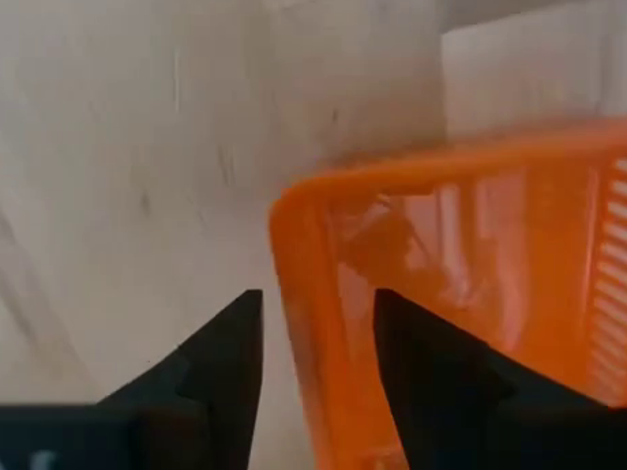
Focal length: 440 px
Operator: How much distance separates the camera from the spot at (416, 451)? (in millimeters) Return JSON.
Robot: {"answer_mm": 82}
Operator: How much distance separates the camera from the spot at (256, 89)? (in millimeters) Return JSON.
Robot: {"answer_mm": 107}
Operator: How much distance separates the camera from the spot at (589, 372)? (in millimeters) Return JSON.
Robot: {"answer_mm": 151}
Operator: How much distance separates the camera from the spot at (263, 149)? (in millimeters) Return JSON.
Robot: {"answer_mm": 114}
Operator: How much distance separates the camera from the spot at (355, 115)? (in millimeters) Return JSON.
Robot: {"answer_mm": 113}
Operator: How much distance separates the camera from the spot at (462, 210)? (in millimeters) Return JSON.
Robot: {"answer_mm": 128}
